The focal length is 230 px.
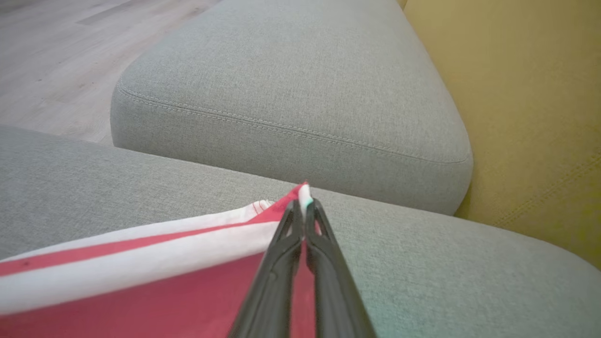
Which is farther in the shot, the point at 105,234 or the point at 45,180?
the point at 45,180

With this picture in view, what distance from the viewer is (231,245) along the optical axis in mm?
140

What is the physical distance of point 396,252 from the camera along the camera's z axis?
16.8cm

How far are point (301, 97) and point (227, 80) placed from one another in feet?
0.329

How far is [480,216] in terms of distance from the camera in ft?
1.143

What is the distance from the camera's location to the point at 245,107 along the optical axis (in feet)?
0.969

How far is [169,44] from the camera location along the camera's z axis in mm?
347

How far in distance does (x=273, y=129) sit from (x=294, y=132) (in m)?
0.026

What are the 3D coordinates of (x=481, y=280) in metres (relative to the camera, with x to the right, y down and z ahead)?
(0.132, 0.067, 0.165)

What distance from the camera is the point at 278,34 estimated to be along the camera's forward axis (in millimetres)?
386

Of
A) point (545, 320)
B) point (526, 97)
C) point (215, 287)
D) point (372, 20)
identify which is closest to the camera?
point (215, 287)

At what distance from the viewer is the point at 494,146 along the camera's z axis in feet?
1.094

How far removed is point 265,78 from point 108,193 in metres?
0.236

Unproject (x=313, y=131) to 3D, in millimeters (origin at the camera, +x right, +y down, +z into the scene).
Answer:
(17, -73, 296)

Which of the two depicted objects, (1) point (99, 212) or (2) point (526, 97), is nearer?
(1) point (99, 212)

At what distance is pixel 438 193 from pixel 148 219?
346mm

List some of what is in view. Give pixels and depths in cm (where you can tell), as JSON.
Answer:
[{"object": "garment", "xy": [141, 263]}, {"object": "yellow backrest", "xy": [530, 117], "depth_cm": 28.7}]

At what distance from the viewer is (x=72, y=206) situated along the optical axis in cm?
14.5
